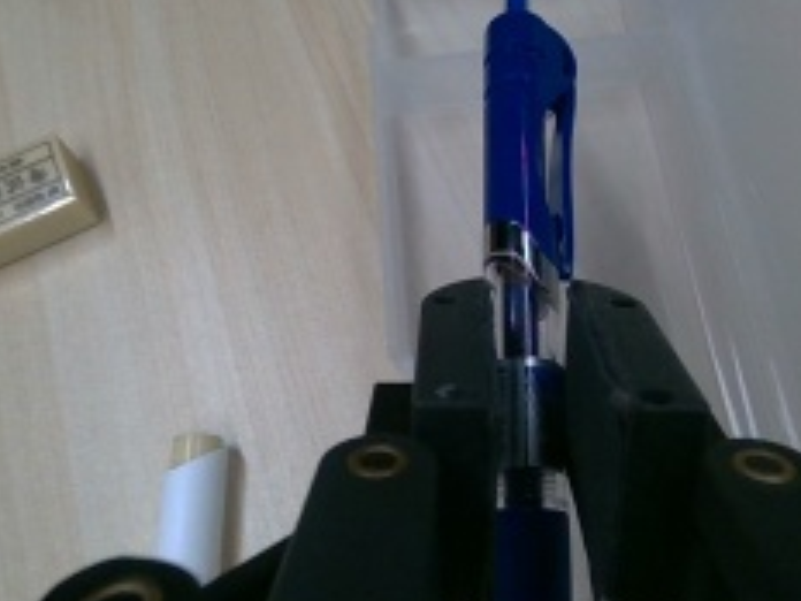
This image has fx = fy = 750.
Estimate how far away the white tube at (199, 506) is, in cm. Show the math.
True span ≈ 1.1 cm
Endpoints: (164, 503), (223, 509)
Apparent span = √((223 - 164)² + (509 - 503)²) = 59 px
Distance from the camera = focal length × true span / apparent span = 750 × 1.1 / 59 = 14.0 cm
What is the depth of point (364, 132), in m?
0.196
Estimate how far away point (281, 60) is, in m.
0.207
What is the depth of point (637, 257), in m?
0.177
